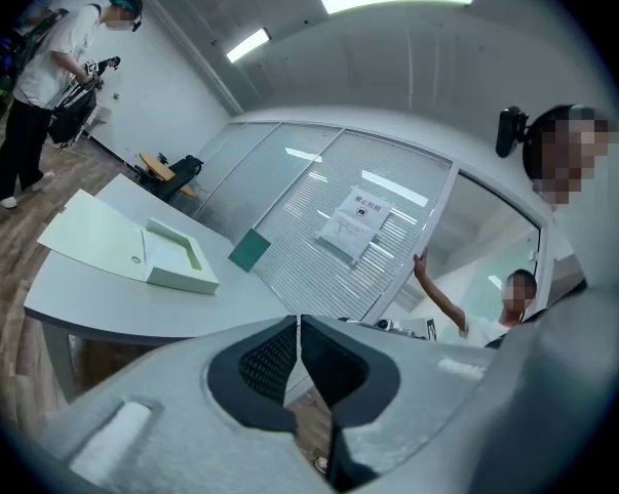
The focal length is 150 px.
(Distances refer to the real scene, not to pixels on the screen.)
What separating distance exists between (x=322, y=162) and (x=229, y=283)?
1265 mm

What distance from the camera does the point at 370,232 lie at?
3.152ft

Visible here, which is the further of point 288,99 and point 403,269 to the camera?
point 288,99

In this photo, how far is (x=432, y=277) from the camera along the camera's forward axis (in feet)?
9.459

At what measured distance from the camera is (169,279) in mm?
350

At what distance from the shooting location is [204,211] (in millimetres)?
1734

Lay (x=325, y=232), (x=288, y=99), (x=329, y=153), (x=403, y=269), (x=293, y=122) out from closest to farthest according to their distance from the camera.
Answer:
(x=403, y=269) < (x=325, y=232) < (x=329, y=153) < (x=293, y=122) < (x=288, y=99)

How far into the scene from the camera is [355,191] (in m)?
1.096

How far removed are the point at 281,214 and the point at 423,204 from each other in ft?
3.520

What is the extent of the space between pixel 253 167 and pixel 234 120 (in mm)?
2623

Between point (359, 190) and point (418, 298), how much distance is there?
3.346 m

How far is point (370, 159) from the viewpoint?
1.171 m

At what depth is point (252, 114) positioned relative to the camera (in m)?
2.557

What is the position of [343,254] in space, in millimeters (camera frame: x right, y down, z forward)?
(217, 50, 982)

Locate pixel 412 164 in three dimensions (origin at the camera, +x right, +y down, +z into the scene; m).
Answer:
(0.832, -0.657, 1.028)

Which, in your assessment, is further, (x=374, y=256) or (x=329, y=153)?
(x=329, y=153)

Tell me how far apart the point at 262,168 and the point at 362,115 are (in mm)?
1342

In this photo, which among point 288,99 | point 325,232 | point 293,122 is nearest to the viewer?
point 325,232

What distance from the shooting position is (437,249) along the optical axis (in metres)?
2.813

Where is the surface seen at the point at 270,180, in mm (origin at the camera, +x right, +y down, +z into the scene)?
(-396, -677, 1472)

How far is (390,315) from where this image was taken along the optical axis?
3233 millimetres

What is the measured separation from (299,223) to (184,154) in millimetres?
3865

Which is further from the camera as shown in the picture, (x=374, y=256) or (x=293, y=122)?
(x=293, y=122)
